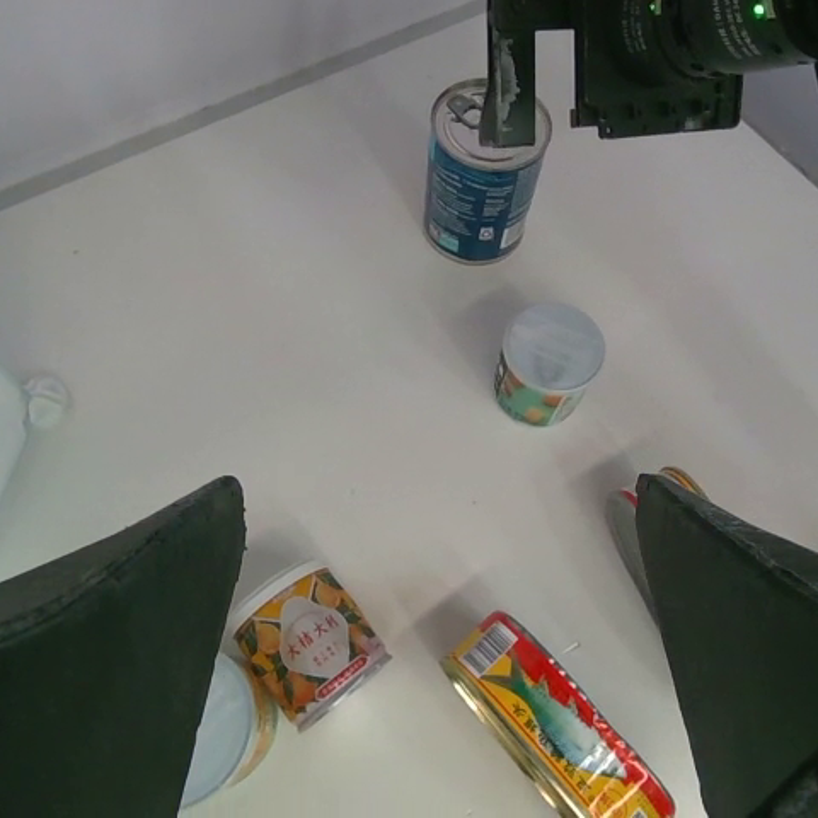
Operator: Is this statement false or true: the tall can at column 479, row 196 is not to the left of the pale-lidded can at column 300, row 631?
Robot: true
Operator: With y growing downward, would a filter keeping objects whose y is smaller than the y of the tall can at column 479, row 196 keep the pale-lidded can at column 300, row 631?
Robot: no
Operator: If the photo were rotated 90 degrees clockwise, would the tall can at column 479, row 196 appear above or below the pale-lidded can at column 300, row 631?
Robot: below
